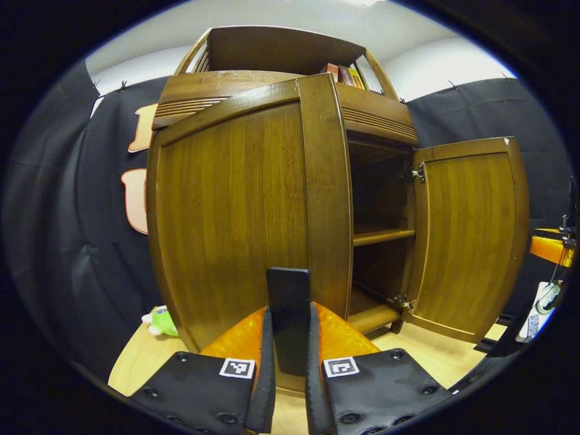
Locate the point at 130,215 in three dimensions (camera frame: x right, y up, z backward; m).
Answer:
(-0.663, 0.010, -0.606)

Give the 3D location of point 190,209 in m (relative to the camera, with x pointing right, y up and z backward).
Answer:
(-0.112, 0.010, -0.197)

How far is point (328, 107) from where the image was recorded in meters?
0.138

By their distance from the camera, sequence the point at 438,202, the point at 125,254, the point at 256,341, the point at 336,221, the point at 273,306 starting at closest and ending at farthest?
the point at 256,341, the point at 273,306, the point at 336,221, the point at 438,202, the point at 125,254

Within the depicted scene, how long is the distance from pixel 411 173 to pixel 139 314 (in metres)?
1.275

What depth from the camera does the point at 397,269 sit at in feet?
1.582

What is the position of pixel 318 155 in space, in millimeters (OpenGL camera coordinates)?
(23, 56, -147)

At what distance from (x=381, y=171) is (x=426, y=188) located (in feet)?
0.583

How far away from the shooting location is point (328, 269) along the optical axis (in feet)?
0.486

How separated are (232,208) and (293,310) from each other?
0.391 ft

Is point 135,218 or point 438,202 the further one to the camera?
point 135,218

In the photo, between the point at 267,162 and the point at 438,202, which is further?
the point at 438,202

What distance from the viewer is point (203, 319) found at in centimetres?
21.3

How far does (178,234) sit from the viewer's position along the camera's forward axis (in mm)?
208

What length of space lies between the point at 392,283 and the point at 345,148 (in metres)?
0.531

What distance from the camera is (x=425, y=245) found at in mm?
388

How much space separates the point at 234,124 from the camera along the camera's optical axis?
0.565 ft

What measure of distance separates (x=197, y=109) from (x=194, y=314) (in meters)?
0.354

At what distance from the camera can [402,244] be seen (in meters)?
0.471

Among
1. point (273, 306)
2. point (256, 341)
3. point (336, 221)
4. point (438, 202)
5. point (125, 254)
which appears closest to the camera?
point (256, 341)

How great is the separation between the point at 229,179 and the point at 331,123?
0.110 meters

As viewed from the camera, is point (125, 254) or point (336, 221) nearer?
point (336, 221)

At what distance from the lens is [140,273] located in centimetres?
64.3
